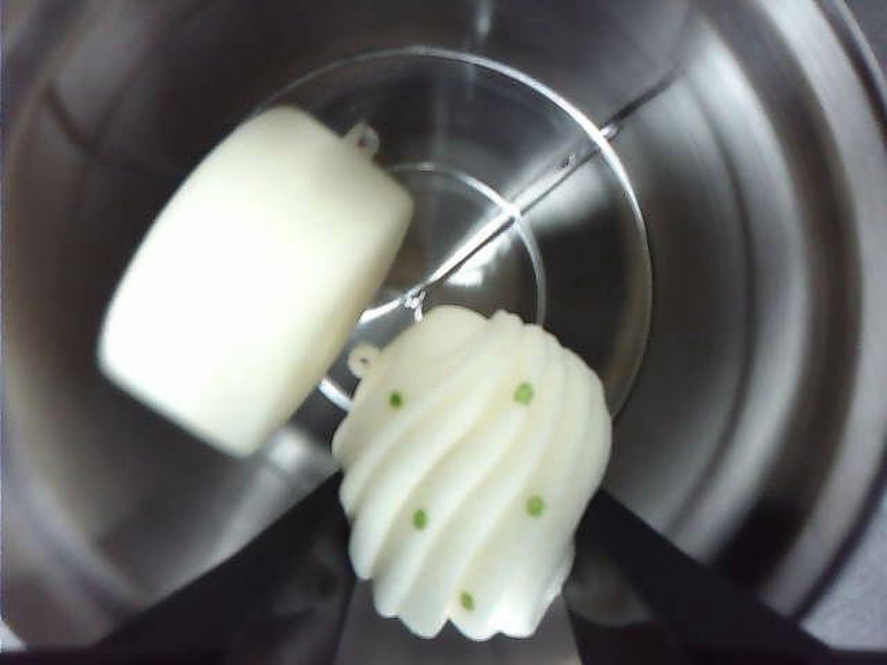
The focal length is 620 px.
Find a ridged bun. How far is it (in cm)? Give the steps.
Location: (471, 480)
Edge pixels: (407, 628), (518, 319)
Span in pixels = √((518 − 407)² + (628 − 319)²) = 328 px
Physical span ≈ 5.3 cm
Distance = focal length × physical span ÷ span in pixels = 620 × 5.3 ÷ 328 = 10.0 cm
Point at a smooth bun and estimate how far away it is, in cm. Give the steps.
Location: (248, 333)
Edge pixels: (167, 417), (339, 136)
Span in pixels = √((339 − 167)² + (417 − 136)²) = 329 px
Physical span ≈ 5.7 cm
Distance = focal length × physical span ÷ span in pixels = 620 × 5.7 ÷ 329 = 10.7 cm
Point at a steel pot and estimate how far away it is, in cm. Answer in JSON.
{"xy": [776, 276], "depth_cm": 12.0}
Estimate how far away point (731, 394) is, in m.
0.131
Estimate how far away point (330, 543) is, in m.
0.097
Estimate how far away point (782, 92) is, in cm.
10.6
